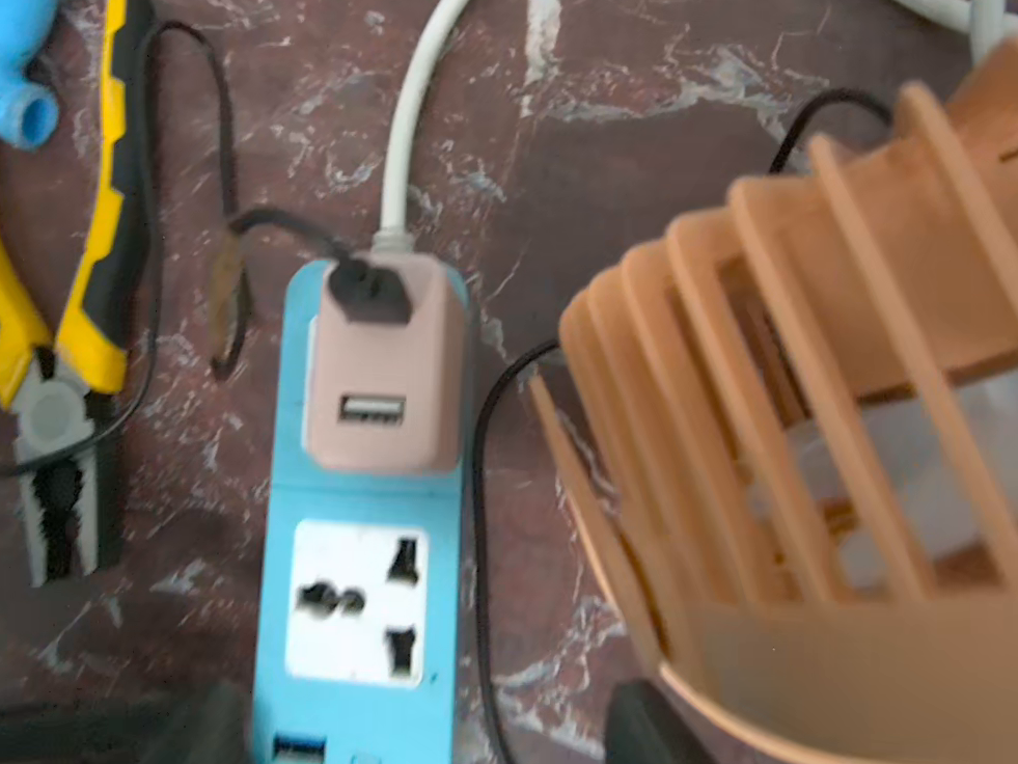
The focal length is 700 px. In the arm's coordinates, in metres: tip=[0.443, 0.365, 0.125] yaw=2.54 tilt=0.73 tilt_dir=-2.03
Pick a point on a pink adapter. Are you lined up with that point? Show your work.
Pink adapter: at (385, 362)
Spot straight below the gripper: (465, 635)
Gap right in the image ≈ -0.012 m
Gap up in the image ≈ 0.051 m
Image right, in the arm's axes = (cos(yaw), sin(yaw)) = (cos(2.54), sin(2.54)) = (-0.824, 0.566)
Image up, in the arm's axes = (-sin(yaw), cos(yaw)) = (-0.566, -0.824)
Move = gap right × image right + gap up × image up = -0.012 × (-0.824, 0.566) + 0.051 × (-0.566, -0.824) = (-0.019, -0.049) m
Goal = tip + move = (0.443, 0.365) + (-0.019, -0.049) = (0.424, 0.316) m
Distance to move = √((-0.019)² + (-0.049)²) = 0.053 m
Lined up (within 0.02 m)? 0.053 ≥ 0.02, so no
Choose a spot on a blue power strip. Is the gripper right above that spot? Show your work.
Blue power strip: at (279, 619)
Spot straight below the gripper: (465, 635)
Gap right in the image ≈ -0.046 m
Gap up in the image ≈ 0.001 m
Image right, in the arm's axes = (cos(yaw), sin(yaw)) = (cos(2.54), sin(2.54)) = (-0.824, 0.566)
Image up, in the arm's axes = (-sin(yaw), cos(yaw)) = (-0.566, -0.824)
Move = gap right × image right + gap up × image up = -0.046 × (-0.824, 0.566) + 0.001 × (-0.566, -0.824) = (0.037, -0.027) m
Goal = tip + move = (0.443, 0.365) + (0.037, -0.027) = (0.480, 0.338) m
Distance to move = √(0.037² + (-0.027)²) = 0.046 m
Lined up (within 0.02 m)? 0.046 ≥ 0.02, so no
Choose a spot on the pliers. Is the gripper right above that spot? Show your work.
Pliers: at (54, 417)
Spot straight below the gripper: (465, 635)
Gap right in the image ≈ -0.121 m
Gap up in the image ≈ 0.049 m
Image right, in the arm's axes = (cos(yaw), sin(yaw)) = (cos(2.54), sin(2.54)) = (-0.824, 0.566)
Image up, in the arm's axes = (-sin(yaw), cos(yaw)) = (-0.566, -0.824)
Move = gap right × image right + gap up × image up = -0.121 × (-0.824, 0.566) + 0.049 × (-0.566, -0.824) = (0.072, -0.109) m
Goal = tip + move = (0.443, 0.365) + (0.072, -0.109) = (0.515, 0.256) m
Distance to move = √(0.072² + (-0.109)²) = 0.131 m
Lined up (within 0.02 m)? 0.131 ≥ 0.02, so no
